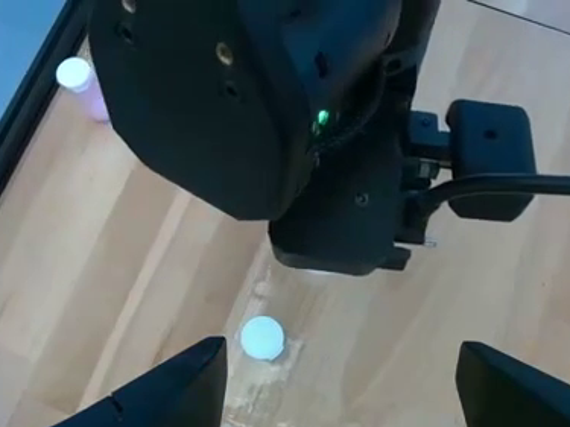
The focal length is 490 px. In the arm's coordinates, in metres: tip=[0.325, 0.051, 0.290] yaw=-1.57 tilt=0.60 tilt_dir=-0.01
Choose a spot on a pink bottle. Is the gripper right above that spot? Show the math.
Pink bottle: pixel (73, 75)
Going straight down, the gripper lands at: (313, 393)
Offset right in the picture ≈ -0.191 m
Offset up in the picture ≈ 0.247 m
Picture right, in the arm's axes = (cos(yaw), sin(yaw)) = (cos(-1.57), sin(-1.57)) = (0.001, -1.000)
Picture up, in the arm's axes = (-sin(yaw), cos(yaw)) = (1.000, 0.001)
Move = offset right × picture right + offset up × picture up = -0.191 × (0.001, -1.000) + 0.247 × (1.000, 0.001) = (0.247, 0.191) m
Target = tip + move = (0.325, 0.051) + (0.247, 0.191) = (0.572, 0.242) m
Length of the move = √(0.247² + 0.191²) = 0.312 m
Lined up (within 0.02 m)? 0.312 ≥ 0.02, so no
